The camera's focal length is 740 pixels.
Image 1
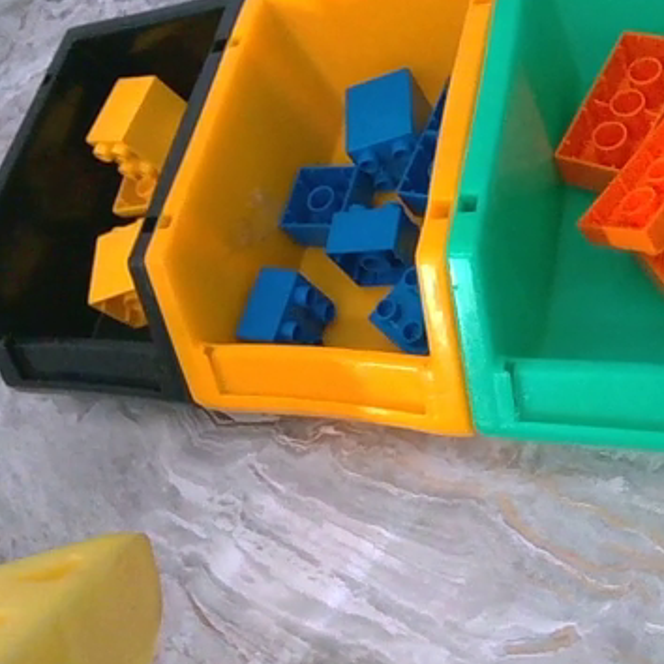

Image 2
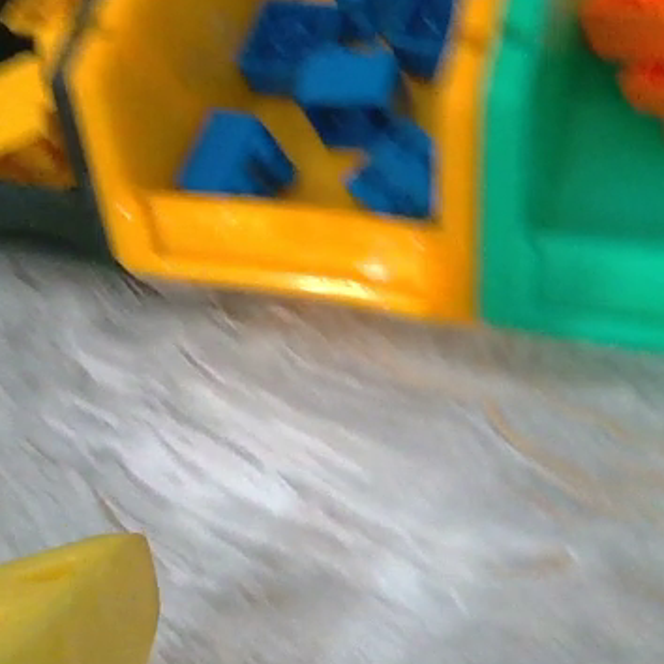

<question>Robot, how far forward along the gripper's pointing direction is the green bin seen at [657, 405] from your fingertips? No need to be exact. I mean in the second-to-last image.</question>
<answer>107 millimeters.</answer>
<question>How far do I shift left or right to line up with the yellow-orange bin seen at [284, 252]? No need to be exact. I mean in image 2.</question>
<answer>Roughly 39 millimeters to the left for the yellow-orange bin seen at [284, 252].</answer>
